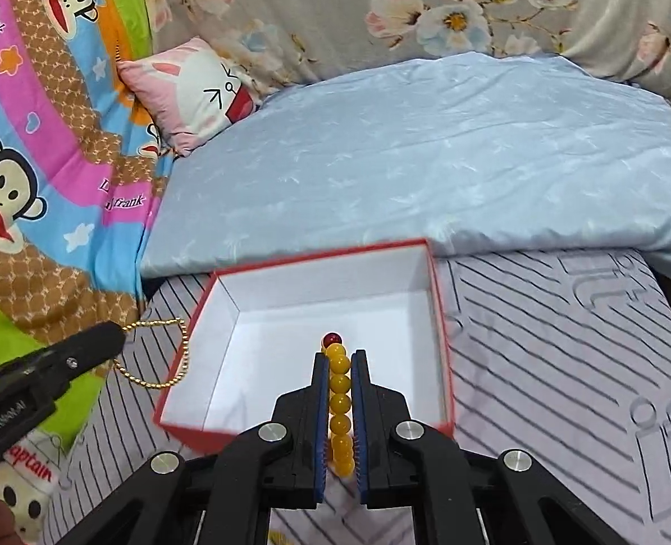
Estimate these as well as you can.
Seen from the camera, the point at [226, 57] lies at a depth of 95.9 cm.
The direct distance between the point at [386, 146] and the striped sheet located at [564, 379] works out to 45.5 cm.
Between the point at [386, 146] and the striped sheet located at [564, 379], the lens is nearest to the striped sheet located at [564, 379].
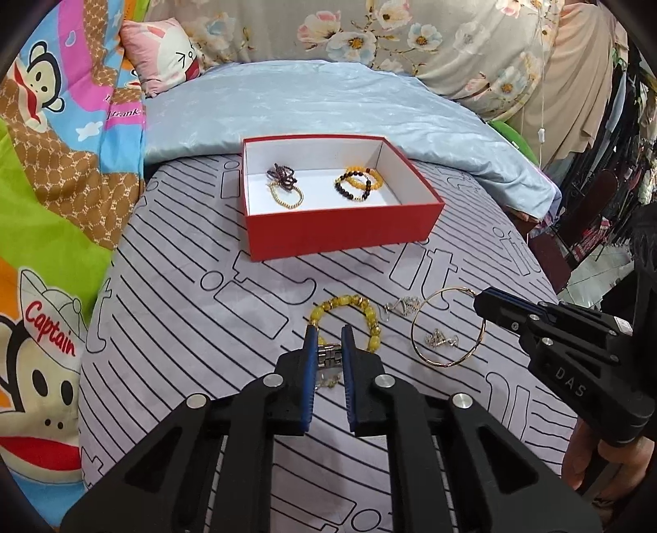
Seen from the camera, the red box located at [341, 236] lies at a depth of 27.2 cm.
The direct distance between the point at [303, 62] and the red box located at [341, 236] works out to 102.3 cm.
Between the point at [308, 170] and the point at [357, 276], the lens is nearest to the point at [357, 276].
